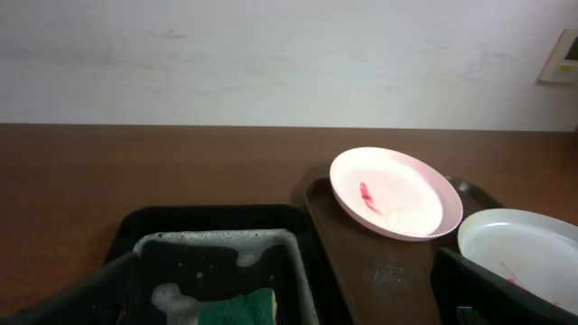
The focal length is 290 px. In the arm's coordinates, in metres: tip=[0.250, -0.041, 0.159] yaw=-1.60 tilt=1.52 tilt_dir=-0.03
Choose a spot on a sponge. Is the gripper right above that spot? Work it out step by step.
Sponge: pixel (241, 306)
Spot straight below the gripper: below the image
Gap right in the image ~ -0.023 m
Gap up in the image ~ 0.085 m
Image right, in the arm's axes = (cos(yaw), sin(yaw)) = (cos(-1.60), sin(-1.60)) = (-0.029, -1.000)
Image up, in the arm's axes = (-sin(yaw), cos(yaw)) = (1.000, -0.029)
Move = gap right * image right + gap up * image up = -0.023 * (-0.029, -1.000) + 0.085 * (1.000, -0.029) = (0.086, 0.021) m
Target = tip + move = (0.250, -0.041) + (0.086, 0.021) = (0.336, -0.020) m
Distance to move = sqrt(0.086**2 + 0.021**2) = 0.089 m
Lined up (within 0.02 m)? 0.089 >= 0.02, so no
